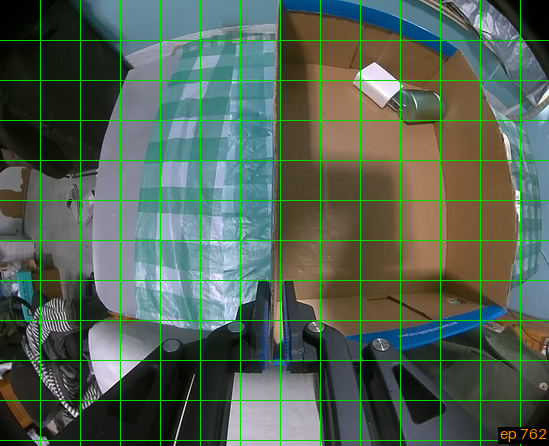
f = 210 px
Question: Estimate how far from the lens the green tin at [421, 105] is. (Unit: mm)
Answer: About 169 mm.

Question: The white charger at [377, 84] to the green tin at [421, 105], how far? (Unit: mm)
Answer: About 59 mm.

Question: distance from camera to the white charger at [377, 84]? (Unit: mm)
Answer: About 181 mm.

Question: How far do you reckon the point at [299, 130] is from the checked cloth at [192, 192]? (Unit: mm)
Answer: About 133 mm.

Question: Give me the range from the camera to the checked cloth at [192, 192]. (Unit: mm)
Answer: About 211 mm.

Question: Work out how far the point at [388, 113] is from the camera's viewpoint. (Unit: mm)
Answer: About 206 mm.

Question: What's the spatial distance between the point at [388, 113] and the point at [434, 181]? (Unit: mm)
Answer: About 104 mm.

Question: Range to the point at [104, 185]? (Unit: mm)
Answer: About 215 mm.

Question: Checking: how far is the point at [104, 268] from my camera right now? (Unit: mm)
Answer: About 212 mm.

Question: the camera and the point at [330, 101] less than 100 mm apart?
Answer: No.

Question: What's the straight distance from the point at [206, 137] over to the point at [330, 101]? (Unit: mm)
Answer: About 151 mm.

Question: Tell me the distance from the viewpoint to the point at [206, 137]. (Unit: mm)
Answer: About 213 mm.

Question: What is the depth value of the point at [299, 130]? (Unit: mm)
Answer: About 209 mm.

